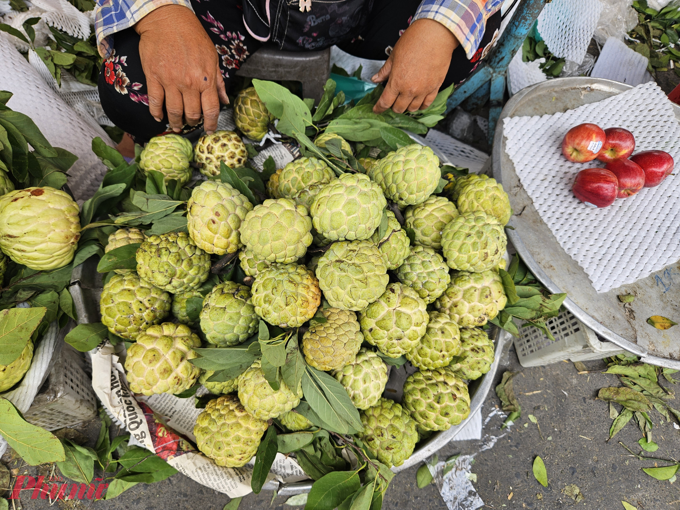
Is the red apple at [595, 187] more than 10 centimeters in width? Return JSON.
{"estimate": false}
Depth of the red apple at [595, 187] from the viewer, in centimeters? Return JSON.
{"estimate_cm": 63.1}
From where the camera stands, is the custard apple fruit at [472, 298] or the plastic crate at [562, 344] closer? Return JSON.
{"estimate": "custard apple fruit"}
From the camera's point of view, which is nearer: the single large custard apple at [228, 431] or the shiny red apple at [654, 166]? Return JSON.
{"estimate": "single large custard apple"}
Before the grasp: does the custard apple fruit at [472, 298] fit within a 4 centimeters grip aperture? Return JSON.
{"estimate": false}
is the shiny red apple at [654, 166] over 3 centimeters wide
Return JSON.
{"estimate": true}
Estimate the real-world distance between the red apple at [595, 187] and the plastic crate at [562, 344]. [centimeters] Return JSON.
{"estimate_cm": 25.1}
Planning a pinch grasp on the single large custard apple at [228, 431]: how wide is it, in centimeters? Return JSON.
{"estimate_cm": 8.0}
